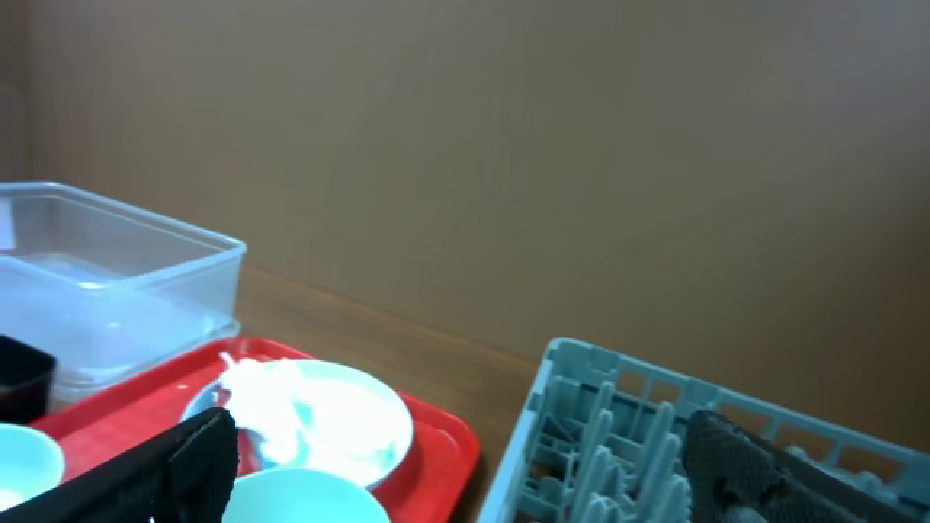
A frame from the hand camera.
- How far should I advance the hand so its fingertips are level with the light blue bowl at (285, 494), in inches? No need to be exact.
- The light blue bowl at (285, 494) is 6 in ahead.
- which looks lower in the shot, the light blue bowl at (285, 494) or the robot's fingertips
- The light blue bowl at (285, 494) is lower in the shot.
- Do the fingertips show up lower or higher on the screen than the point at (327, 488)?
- The fingertips are higher in the photo.
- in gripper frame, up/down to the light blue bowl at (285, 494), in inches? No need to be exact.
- Looks like 8 in down.
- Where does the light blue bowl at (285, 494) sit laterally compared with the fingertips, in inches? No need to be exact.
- Around 5 in to the left.
